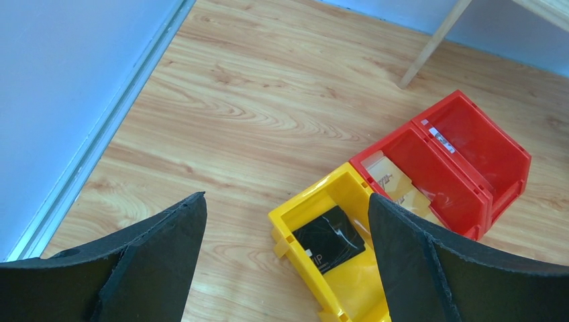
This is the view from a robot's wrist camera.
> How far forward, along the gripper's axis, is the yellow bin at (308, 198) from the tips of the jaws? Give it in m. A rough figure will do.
Roughly 0.09 metres
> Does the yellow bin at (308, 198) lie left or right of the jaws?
Right
